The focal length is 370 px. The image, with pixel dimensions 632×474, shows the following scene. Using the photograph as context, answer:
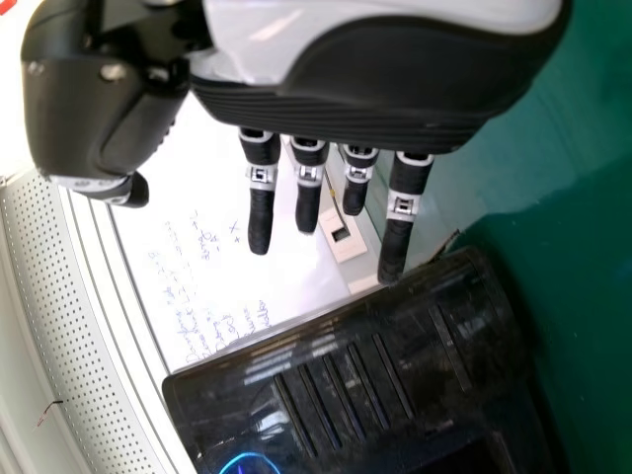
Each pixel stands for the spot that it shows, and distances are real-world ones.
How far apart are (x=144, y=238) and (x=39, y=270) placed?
260 mm

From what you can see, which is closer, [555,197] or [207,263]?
[555,197]

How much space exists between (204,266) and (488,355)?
1.964 ft

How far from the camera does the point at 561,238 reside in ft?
0.581

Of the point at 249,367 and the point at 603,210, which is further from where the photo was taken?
the point at 249,367

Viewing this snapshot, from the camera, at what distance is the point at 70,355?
61.4 cm

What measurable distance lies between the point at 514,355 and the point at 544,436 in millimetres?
88

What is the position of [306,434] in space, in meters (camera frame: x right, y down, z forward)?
(-0.024, 0.132, 0.220)

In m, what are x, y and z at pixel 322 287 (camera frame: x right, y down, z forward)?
(-0.041, 0.108, 0.704)

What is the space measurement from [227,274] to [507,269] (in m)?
0.571

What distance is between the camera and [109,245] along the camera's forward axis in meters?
0.655

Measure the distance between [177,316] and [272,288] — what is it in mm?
203

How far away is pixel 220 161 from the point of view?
71.5cm

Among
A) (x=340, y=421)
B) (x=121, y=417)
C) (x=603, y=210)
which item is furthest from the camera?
(x=121, y=417)

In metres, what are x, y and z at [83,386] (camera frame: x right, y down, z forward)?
(-0.533, 0.318, 0.607)

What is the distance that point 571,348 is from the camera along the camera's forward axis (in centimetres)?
19.8

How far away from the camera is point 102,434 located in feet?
1.954

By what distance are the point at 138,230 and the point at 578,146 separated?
766mm

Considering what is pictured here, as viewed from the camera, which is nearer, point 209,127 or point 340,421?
point 340,421

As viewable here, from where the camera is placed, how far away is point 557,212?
0.173 m

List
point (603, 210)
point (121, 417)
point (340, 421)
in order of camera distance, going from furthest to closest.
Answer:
point (121, 417)
point (340, 421)
point (603, 210)

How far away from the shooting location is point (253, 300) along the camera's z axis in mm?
699

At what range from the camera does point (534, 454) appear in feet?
0.782
